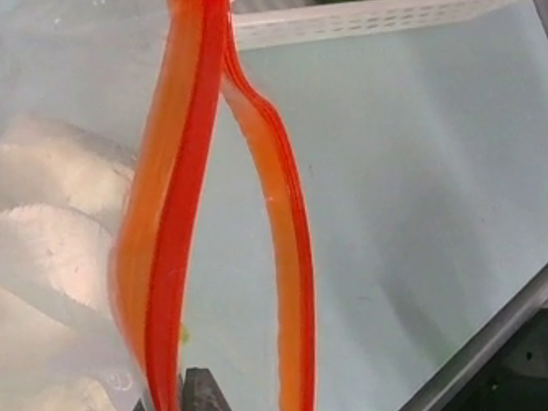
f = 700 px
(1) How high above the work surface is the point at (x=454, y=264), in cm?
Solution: 0
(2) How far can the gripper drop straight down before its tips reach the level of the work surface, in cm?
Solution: 22
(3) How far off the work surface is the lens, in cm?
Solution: 36
